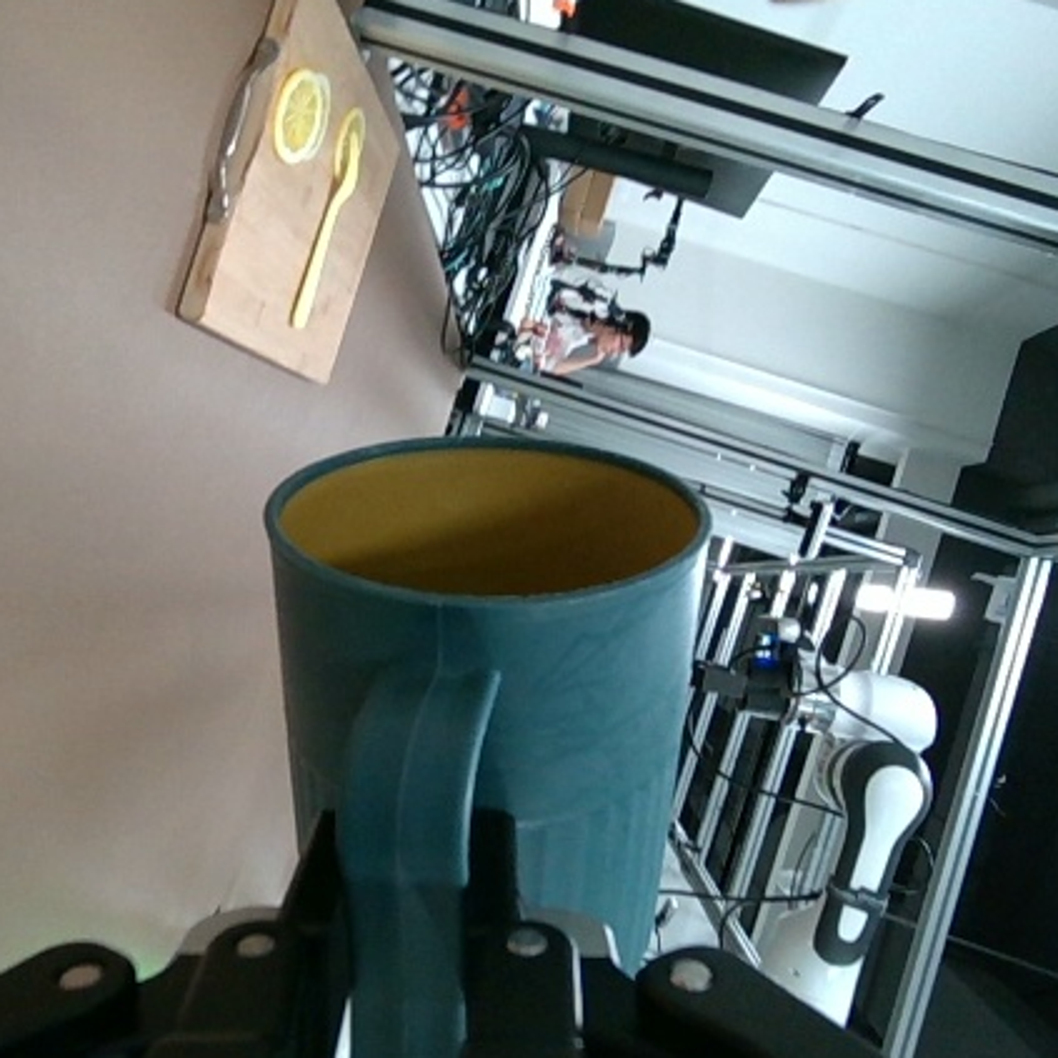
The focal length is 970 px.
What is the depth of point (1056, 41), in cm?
295.8
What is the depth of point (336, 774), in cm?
15.7
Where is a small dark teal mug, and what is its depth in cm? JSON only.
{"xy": [461, 701], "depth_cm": 13.5}
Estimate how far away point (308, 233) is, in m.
0.740
